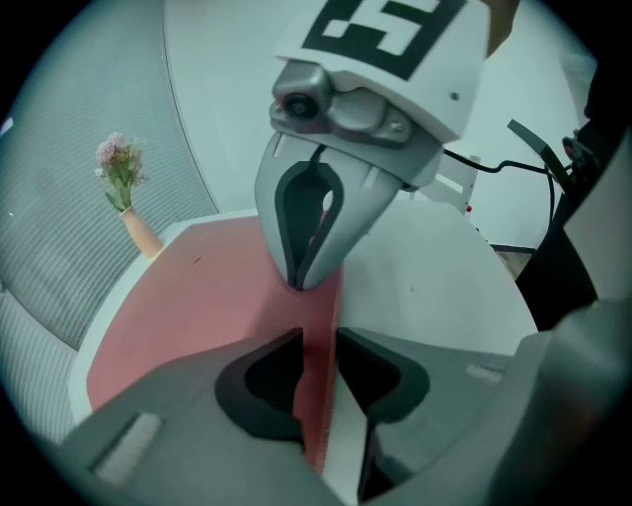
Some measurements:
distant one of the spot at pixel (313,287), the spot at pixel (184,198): the spot at pixel (184,198)
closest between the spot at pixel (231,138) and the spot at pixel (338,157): the spot at pixel (338,157)
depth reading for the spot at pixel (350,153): 9cm
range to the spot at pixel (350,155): 9cm
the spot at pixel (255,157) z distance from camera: 71cm
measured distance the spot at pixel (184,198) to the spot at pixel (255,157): 46cm
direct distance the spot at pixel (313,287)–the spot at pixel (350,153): 11cm
